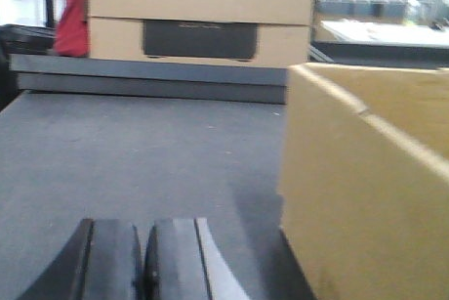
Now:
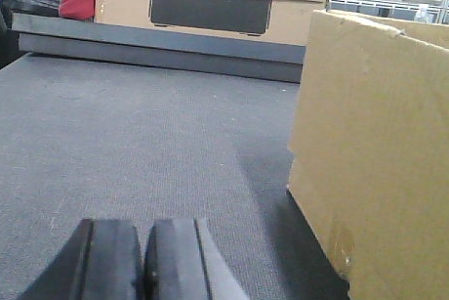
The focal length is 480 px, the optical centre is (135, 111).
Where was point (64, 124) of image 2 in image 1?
[66, 171]
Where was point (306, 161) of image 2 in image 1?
[294, 207]
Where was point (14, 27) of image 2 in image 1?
[12, 68]
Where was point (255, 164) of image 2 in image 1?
[249, 202]
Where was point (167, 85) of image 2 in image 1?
[163, 117]
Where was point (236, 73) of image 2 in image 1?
[229, 98]
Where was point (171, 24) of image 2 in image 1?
[163, 55]
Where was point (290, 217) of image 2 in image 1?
[283, 260]
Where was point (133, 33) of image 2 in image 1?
[127, 66]
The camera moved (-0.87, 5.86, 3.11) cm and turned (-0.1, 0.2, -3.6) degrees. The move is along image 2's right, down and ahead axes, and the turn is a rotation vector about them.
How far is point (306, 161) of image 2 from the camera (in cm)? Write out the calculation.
Match in image 1: (294, 207)
Lens distortion: small
With the camera's turn undone = (294, 207) rotated by (0.1, -0.2, 3.6) degrees = (286, 216)
Disparity in y = 216 - 161 = 55 px
Pixels from centre = 216 - 111 = 105 px
Depth = (focal length * move down - pixels from centre * move ahead) / disparity = (480 * 5.86 - 105 * 3.11) / 55 = (2812.8 - 326.55) / 55 = 2486.25 / 55 = 45.2 cm
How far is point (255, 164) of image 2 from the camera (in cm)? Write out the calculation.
Match in image 1: (249, 202)
Lens distortion: small
With the camera's turn undone = (249, 202) rotated by (0.1, -0.2, 3.6) degrees = (241, 208)
Disparity in y = 208 - 164 = 44 px
Pixels from centre = 208 - 111 = 97 px
Depth = (focal length * move down - pixels from centre * move ahead) / disparity = (480 * 5.86 - 97 * 3.11) / 44 = (2812.8 - 301.67) / 44 = 2511.13 / 44 = 57.1 cm
